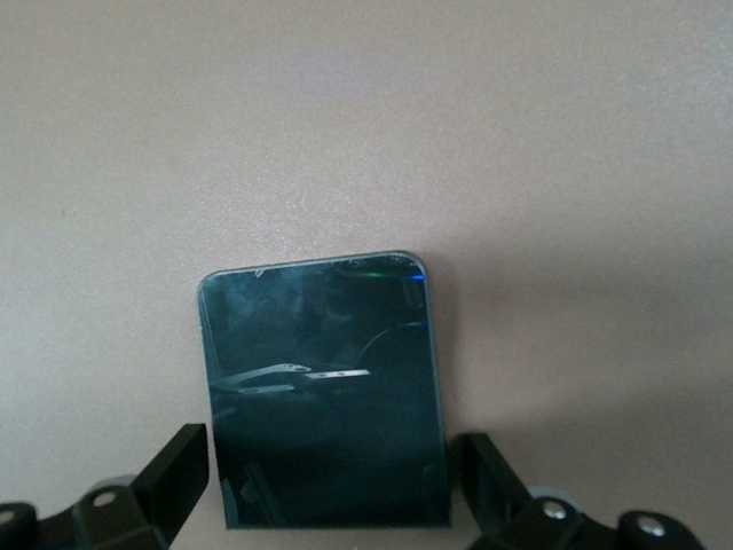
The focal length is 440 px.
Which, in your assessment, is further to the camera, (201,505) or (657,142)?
(201,505)

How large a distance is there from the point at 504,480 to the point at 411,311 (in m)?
0.051

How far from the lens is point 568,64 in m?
0.134

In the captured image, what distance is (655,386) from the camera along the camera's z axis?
131 mm

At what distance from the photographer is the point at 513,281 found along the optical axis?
0.453 feet

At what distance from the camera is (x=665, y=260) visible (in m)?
0.130

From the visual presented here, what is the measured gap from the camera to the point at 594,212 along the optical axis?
133 mm

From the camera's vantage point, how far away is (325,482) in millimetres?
134

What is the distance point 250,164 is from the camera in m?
0.153

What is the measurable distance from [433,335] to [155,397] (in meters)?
0.105

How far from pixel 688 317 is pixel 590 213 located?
4.2 centimetres

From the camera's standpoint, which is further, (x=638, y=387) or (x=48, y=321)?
(x=48, y=321)

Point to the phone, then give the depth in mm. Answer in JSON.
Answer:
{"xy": [323, 394], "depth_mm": 134}

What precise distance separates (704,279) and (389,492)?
112 millimetres

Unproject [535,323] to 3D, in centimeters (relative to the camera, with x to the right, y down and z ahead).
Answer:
(5.1, 1.5, 13.7)

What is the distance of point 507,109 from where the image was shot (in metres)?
0.137

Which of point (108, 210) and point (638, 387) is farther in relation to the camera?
point (108, 210)

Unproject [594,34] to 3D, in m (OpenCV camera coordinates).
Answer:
(0.068, -0.073, 0.132)
